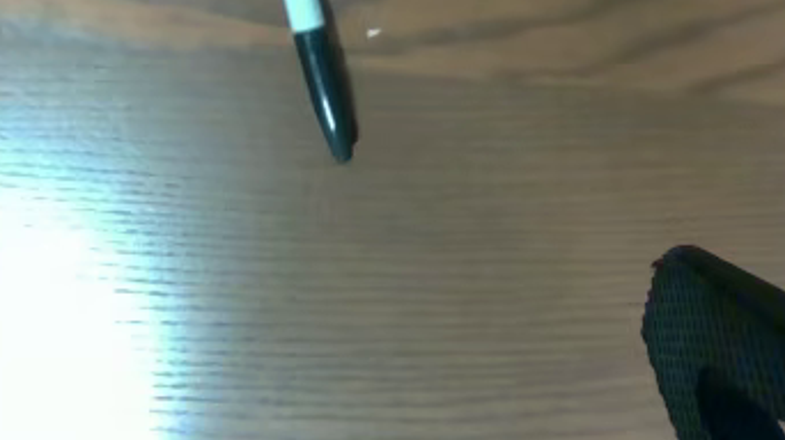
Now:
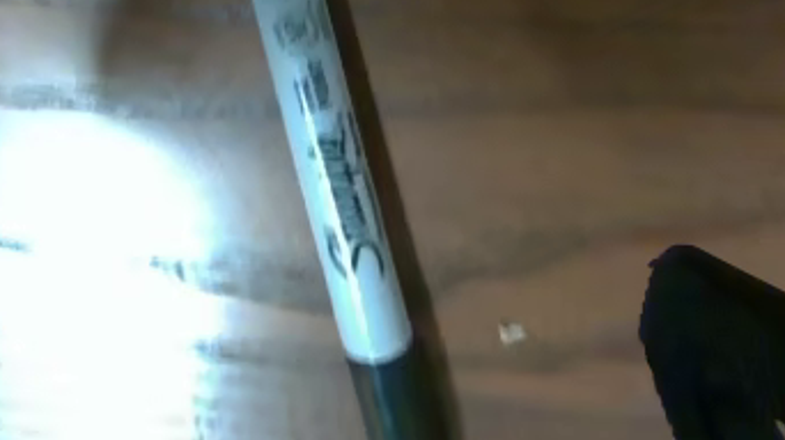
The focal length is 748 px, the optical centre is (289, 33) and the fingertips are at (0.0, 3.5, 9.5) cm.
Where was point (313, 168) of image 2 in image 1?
out of view
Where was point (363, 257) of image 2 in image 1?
out of view
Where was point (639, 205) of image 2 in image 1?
out of view
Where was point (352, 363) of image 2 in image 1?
[294, 33]
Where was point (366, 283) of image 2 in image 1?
out of view
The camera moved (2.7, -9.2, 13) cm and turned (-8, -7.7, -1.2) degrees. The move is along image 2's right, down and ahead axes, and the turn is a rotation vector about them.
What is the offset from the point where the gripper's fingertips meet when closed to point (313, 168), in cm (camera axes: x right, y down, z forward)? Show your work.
In image 1: out of view, so can't triangulate
Depth by eye: about 12.3 cm
Right of the camera = (x - centre x) * depth / focal length = (313 - 289) * 12.3 / 748 = 0.4 cm
Down from the camera = (y - centre y) * depth / focal length = (168 - 33) * 12.3 / 748 = 2.2 cm
From the fingertips = (right, down, depth) - fingertips = (0.4, 2.2, 12.3) - (0.0, 3.5, 9.5) = (0.4, -1.3, 2.8) cm
Between the fingers? no
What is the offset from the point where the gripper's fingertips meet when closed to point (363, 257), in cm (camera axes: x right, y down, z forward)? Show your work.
In image 1: out of view, so can't triangulate
Depth by eye: about 12.6 cm
Right of the camera = (x - centre x) * depth / focal length = (363 - 289) * 12.6 / 748 = 1.2 cm
Down from the camera = (y - centre y) * depth / focal length = (257 - 33) * 12.6 / 748 = 3.8 cm
From the fingertips = (right, down, depth) - fingertips = (1.2, 3.8, 12.6) - (0.0, 3.5, 9.5) = (1.2, 0.3, 3.1) cm
Between the fingers? no
